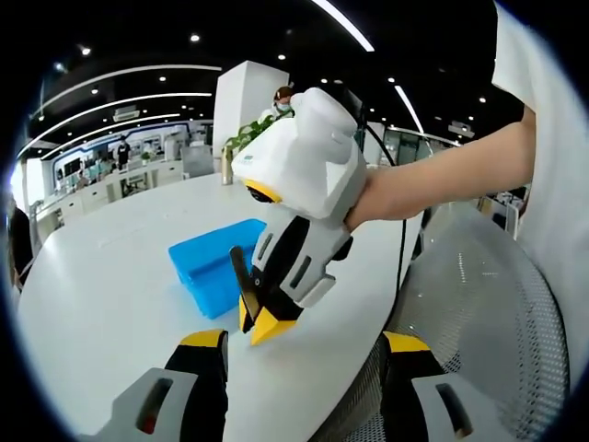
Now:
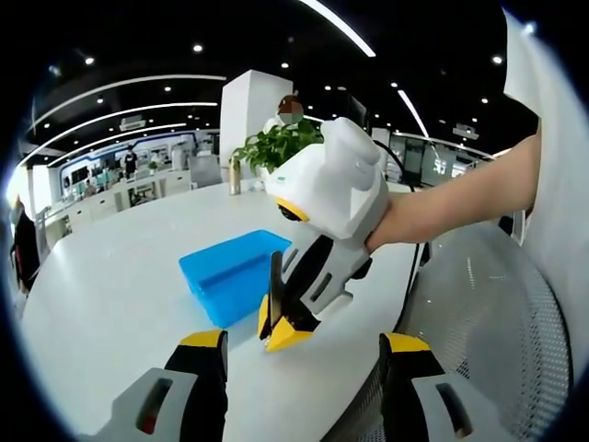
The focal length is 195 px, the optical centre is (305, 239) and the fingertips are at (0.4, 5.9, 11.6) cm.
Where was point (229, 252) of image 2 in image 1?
[219, 241]
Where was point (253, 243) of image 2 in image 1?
[245, 232]
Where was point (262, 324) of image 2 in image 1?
[243, 318]
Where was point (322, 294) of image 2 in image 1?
[302, 279]
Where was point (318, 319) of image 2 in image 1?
[301, 307]
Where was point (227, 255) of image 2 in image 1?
[217, 244]
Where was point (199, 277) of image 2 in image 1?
[189, 267]
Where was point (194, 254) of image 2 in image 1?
[183, 243]
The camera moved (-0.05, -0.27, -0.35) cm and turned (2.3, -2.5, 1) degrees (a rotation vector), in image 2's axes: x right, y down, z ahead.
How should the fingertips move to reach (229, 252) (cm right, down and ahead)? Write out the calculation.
Match in image 1: (219, 241)
Lens distortion: small
Corrected for the turn = (219, 241) rotated by (-2.3, 2.5, -1) degrees = (229, 250)
Disparity in y = 250 - 252 = -2 px, too small to triangulate
Estimated depth ≈ 30.9 cm
Right of the camera ≈ -12.8 cm
Down from the camera ≈ 2.3 cm
Offset = (right, down, depth) - fingertips = (-12.8, 2.3, 30.9) - (0.4, 5.9, 11.6) = (-13.2, -3.6, 19.3) cm
Between the fingers? no
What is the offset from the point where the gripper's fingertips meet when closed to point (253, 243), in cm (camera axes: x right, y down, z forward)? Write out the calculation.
Match in image 1: (245, 232)
Lens distortion: small
Corrected for the turn = (245, 232) rotated by (-2.3, 2.5, -1) degrees = (254, 241)
Disparity in y = 241 - 243 = -2 px, too small to triangulate
Estimated depth ≈ 34.3 cm
Right of the camera ≈ -9.4 cm
Down from the camera ≈ 0.8 cm
Offset = (right, down, depth) - fingertips = (-9.4, 0.8, 34.3) - (0.4, 5.9, 11.6) = (-9.8, -5.1, 22.7) cm
Between the fingers? no
